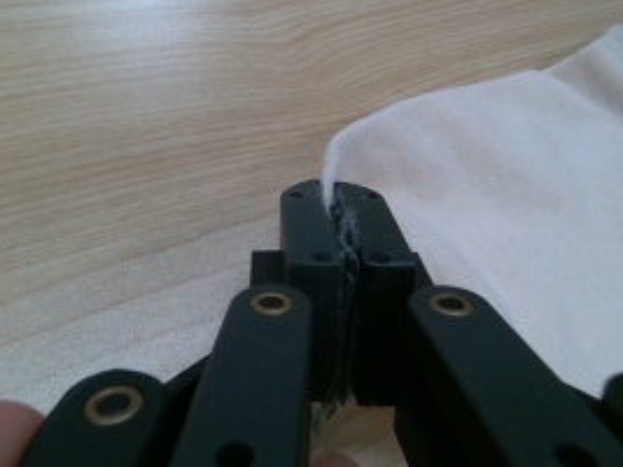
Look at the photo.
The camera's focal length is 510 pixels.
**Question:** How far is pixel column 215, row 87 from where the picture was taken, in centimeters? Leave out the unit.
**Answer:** 13.5

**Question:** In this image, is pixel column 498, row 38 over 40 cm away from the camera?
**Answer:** No.

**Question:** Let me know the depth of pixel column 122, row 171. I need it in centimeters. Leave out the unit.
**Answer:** 11.7

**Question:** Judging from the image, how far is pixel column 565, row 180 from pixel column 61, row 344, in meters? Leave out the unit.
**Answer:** 0.123

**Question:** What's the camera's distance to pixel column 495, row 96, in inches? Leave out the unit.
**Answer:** 5.8

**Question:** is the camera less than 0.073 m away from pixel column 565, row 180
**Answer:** No.

